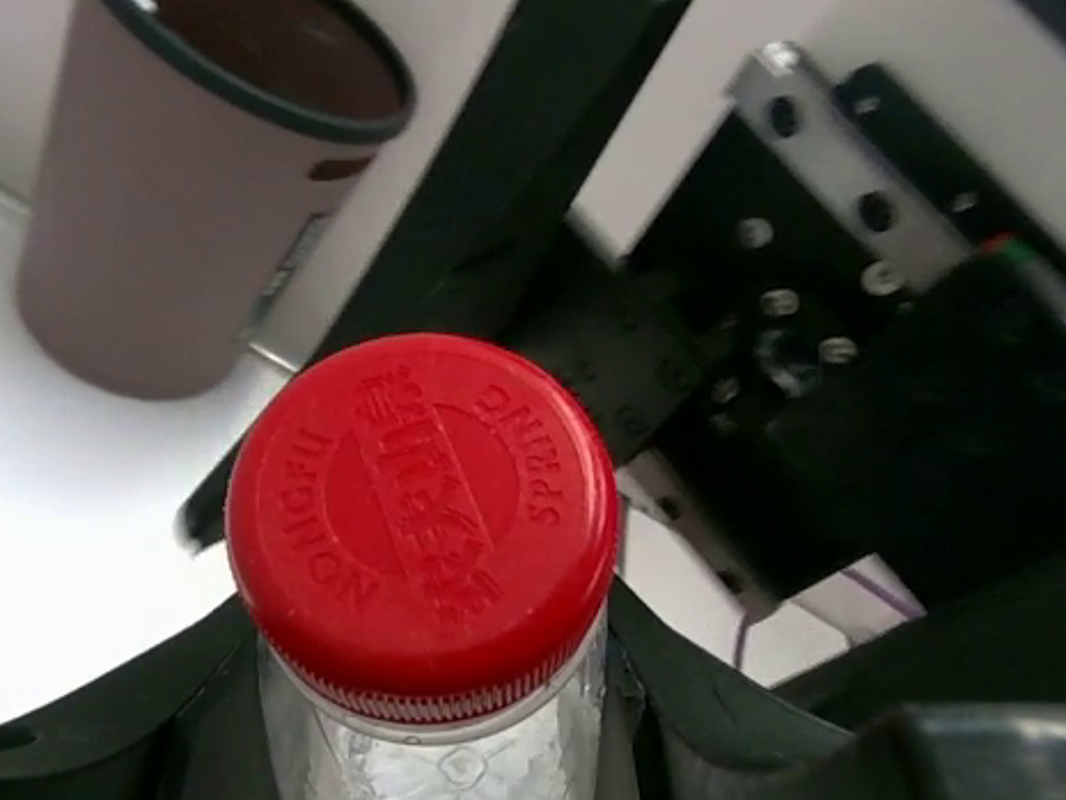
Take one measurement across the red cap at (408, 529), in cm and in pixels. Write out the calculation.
Physical size: about 3.3 cm
Endpoints: (228, 529), (615, 529)
Size in pixels = 615 - 228 = 387 px
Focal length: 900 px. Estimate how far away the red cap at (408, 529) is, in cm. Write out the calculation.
Distance from the camera = focal length * physical size / size in pixels = 900 * 3.3 / 387 = 7.7 cm
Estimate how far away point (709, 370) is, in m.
0.168
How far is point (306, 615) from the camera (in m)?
0.071
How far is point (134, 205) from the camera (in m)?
0.491
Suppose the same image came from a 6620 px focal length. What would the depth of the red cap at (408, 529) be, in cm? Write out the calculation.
Distance from the camera = focal length * physical size / size in pixels = 6620 * 3.3 / 387 = 56.4 cm
